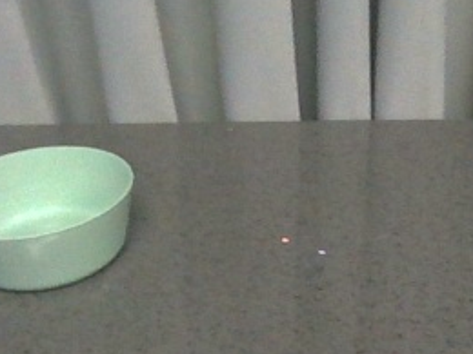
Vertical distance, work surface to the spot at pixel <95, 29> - 8.1 cm
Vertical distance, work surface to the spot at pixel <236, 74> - 4.0 cm
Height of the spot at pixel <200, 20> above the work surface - 8.3 cm
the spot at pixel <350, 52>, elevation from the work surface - 6.0 cm
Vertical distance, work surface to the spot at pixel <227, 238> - 0.0 cm
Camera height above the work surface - 25.6 cm
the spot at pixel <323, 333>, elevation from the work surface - 0.0 cm
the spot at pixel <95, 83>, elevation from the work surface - 2.8 cm
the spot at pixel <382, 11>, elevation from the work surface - 9.3 cm
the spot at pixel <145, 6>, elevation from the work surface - 10.0 cm
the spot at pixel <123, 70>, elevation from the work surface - 4.6 cm
